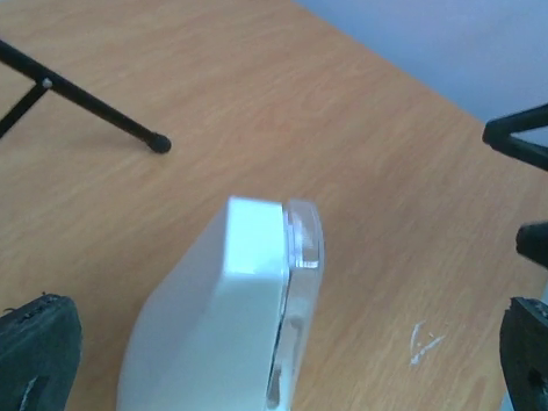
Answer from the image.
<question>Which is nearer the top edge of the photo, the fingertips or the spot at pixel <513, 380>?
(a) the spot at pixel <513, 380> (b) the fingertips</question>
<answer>(b) the fingertips</answer>
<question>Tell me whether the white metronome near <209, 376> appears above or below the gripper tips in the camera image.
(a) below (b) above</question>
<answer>(a) below</answer>
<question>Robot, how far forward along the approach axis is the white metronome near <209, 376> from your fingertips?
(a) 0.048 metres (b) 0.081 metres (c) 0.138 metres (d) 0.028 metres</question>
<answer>(b) 0.081 metres</answer>
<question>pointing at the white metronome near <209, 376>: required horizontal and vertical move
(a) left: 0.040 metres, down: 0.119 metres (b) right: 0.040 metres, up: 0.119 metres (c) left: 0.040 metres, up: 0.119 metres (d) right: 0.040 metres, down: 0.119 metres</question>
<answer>(a) left: 0.040 metres, down: 0.119 metres</answer>
